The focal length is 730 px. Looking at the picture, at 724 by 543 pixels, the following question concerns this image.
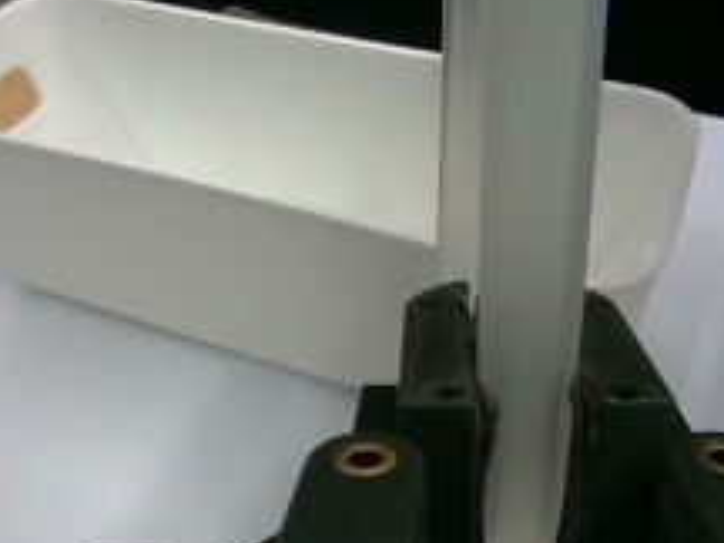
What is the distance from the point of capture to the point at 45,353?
12.21 inches

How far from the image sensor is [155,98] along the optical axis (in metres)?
0.342

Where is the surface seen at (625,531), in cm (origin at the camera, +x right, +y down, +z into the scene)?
(2.9, 2.8, 7.5)

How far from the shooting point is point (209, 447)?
0.889 feet

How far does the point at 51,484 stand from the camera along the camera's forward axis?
266 millimetres

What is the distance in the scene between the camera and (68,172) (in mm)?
251

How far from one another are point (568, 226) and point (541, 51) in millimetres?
16

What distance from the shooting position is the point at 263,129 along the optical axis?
32.3cm

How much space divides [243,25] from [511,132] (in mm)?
253

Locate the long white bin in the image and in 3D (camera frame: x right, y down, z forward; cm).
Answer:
[229,236], at (-4.1, -1.1, 23.8)

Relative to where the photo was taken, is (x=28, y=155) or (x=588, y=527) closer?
(x=588, y=527)

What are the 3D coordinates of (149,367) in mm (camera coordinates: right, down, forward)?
(-84, 39, 300)

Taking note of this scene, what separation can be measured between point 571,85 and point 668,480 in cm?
3.9

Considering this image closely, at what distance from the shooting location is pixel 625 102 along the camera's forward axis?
0.810 ft

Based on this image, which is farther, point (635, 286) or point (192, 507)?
point (192, 507)

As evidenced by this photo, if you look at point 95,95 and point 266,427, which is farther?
point 95,95

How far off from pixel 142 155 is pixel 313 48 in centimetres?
12.4

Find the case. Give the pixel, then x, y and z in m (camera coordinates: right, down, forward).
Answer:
[527, 172], at (0.015, -0.009, 0.067)

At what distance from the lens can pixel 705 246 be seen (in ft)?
1.063
